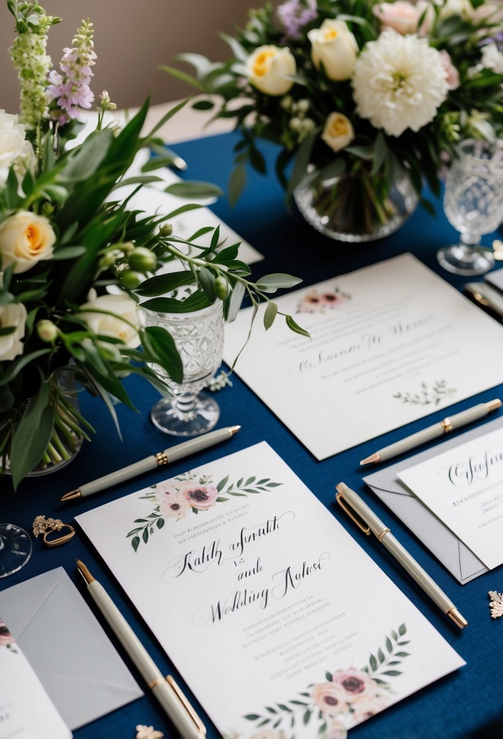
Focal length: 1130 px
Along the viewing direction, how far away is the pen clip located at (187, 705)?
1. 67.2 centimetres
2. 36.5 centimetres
1. 67.2 centimetres
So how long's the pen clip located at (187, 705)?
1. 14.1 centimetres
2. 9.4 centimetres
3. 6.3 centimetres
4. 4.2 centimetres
4. 4.2 centimetres
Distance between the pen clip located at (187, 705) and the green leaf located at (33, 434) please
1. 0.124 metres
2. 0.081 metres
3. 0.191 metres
3. 0.191 metres
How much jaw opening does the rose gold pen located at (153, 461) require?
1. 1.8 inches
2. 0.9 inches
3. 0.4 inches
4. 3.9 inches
3. 0.4 inches
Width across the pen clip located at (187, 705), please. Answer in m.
0.004 metres
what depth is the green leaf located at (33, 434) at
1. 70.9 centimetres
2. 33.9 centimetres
1. 70.9 centimetres
